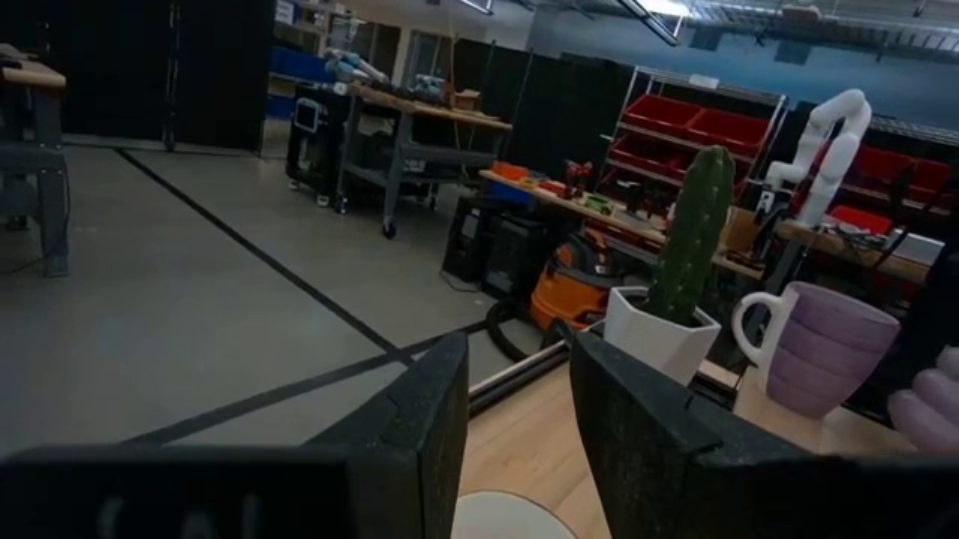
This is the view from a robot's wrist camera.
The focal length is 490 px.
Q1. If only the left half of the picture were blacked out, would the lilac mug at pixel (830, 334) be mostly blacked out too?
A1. no

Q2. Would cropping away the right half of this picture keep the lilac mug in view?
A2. no

